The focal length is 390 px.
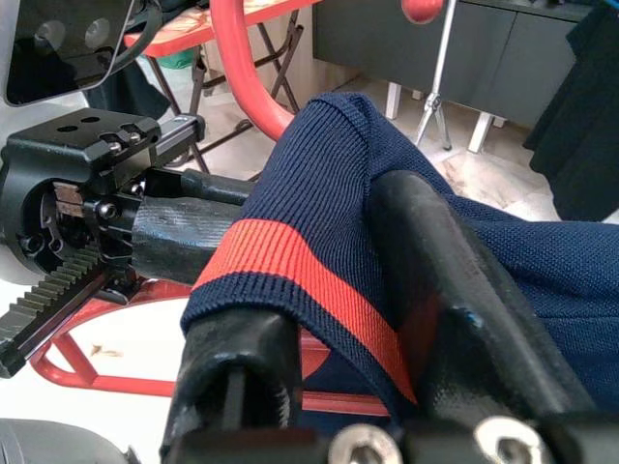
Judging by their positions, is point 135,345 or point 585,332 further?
point 135,345

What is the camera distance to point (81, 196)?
11.5 centimetres

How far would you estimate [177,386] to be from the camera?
6.5 cm

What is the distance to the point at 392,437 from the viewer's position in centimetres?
6.0

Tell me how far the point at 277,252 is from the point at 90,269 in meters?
0.083

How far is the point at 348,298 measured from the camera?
0.069 metres

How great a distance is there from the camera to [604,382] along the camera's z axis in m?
0.081

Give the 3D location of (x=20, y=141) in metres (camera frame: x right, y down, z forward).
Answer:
(-0.082, -0.025, 0.111)

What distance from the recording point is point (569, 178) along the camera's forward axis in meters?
0.958

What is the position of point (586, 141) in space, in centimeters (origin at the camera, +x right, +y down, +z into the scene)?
(65.9, -20.8, 92.4)

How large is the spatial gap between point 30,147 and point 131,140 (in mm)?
27

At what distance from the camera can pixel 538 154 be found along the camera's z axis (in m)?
1.017

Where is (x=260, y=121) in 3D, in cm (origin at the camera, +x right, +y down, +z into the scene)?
(-1.1, -2.5, 9.2)

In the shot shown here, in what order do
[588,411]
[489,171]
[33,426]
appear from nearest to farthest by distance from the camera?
[588,411], [33,426], [489,171]

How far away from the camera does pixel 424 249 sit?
68 millimetres

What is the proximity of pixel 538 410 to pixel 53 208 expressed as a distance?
0.135m

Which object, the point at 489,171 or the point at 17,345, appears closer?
the point at 17,345

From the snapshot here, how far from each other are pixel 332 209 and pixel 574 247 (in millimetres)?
52

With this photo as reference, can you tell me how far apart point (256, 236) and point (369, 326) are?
0.026 metres

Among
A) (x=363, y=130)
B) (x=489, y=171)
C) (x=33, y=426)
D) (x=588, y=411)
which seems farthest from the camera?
(x=489, y=171)

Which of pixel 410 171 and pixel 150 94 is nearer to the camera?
pixel 410 171

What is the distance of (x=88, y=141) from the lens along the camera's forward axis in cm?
11.3

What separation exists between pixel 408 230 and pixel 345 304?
0.061 feet
